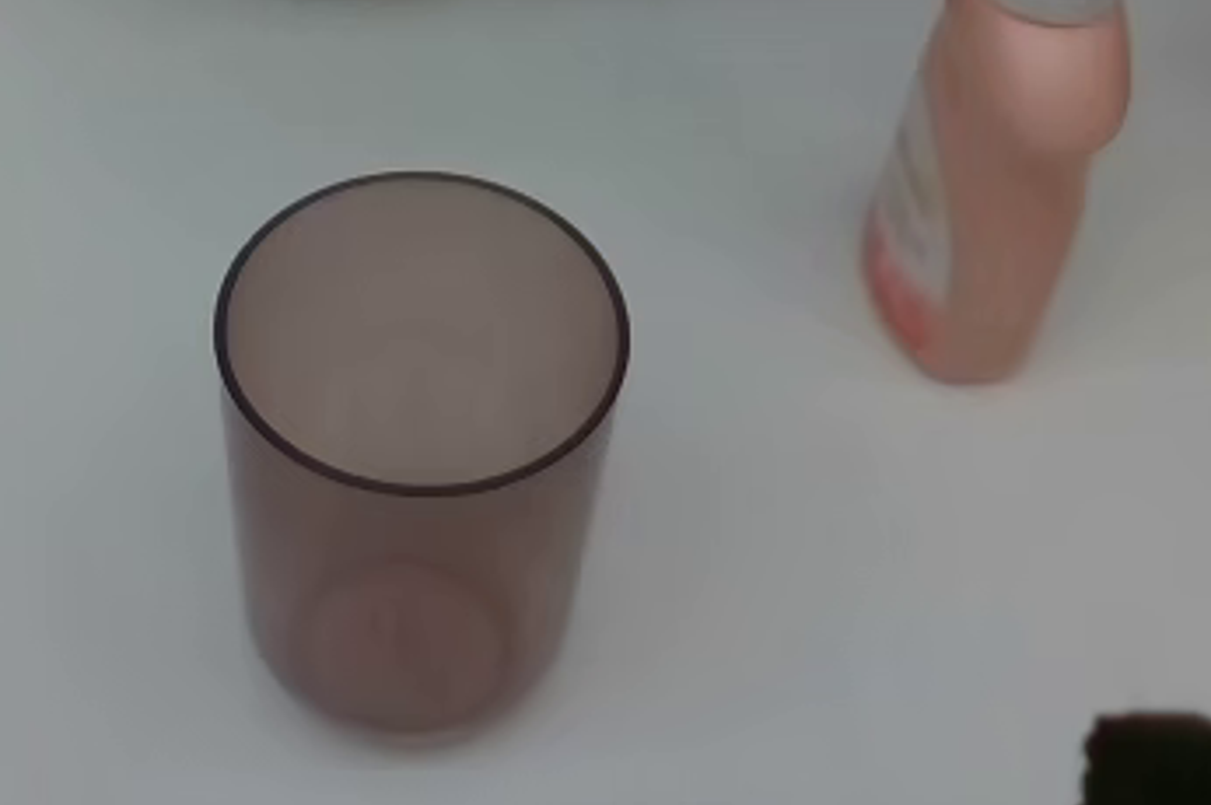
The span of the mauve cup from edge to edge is 2.4 in.
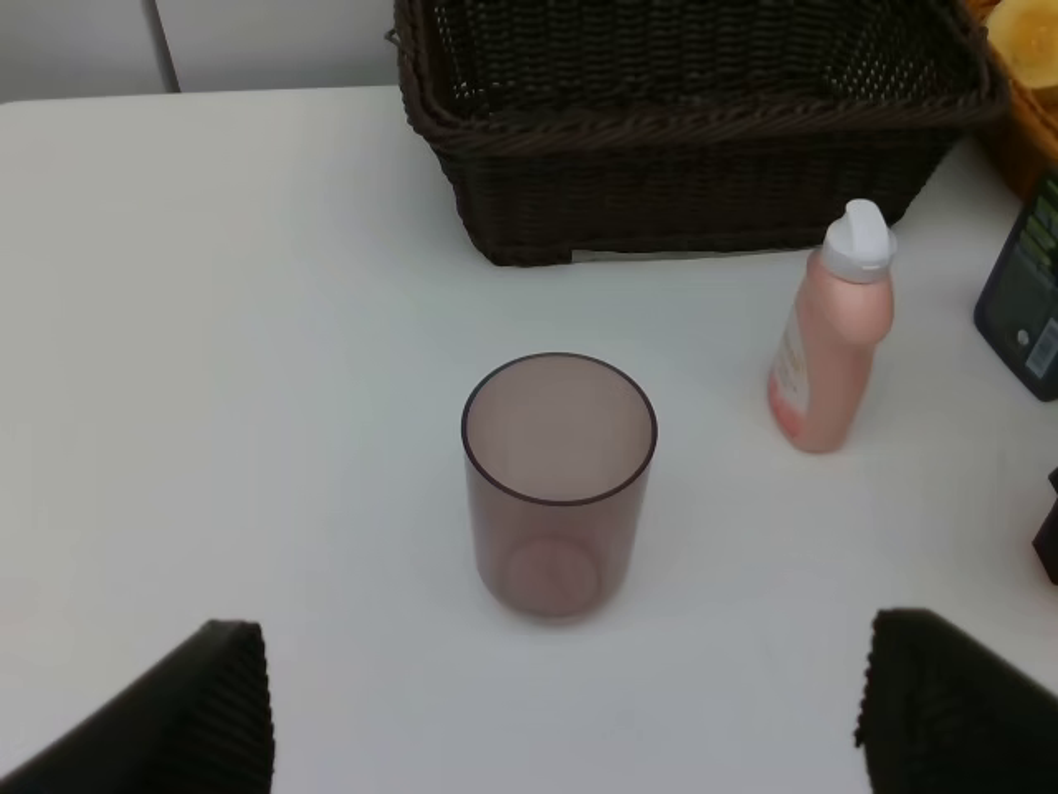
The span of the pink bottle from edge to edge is 1.6 in.
